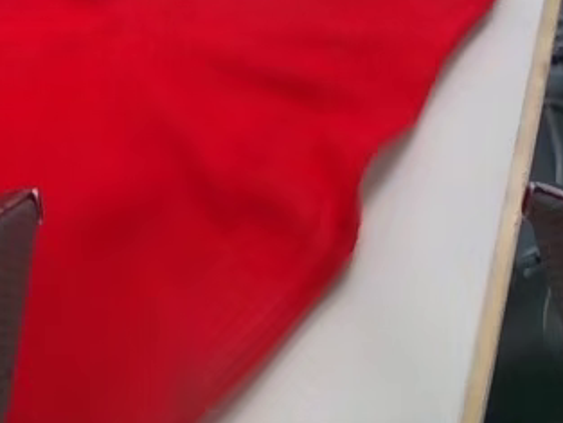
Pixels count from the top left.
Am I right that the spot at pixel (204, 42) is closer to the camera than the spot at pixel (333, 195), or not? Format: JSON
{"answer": false}
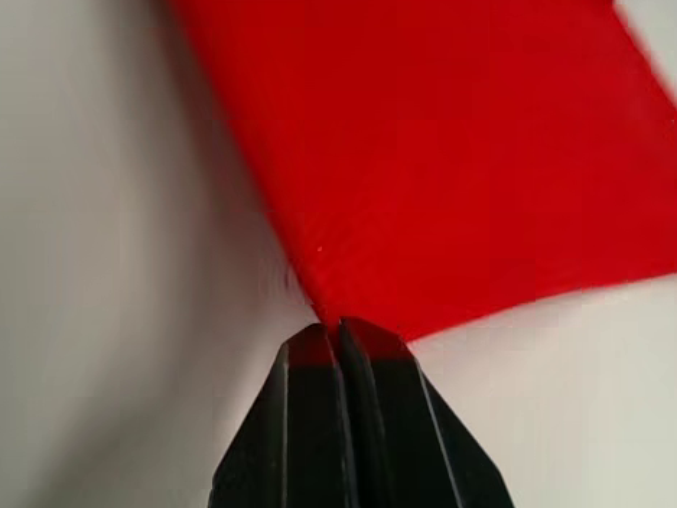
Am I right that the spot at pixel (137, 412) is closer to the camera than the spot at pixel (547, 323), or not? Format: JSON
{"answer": true}
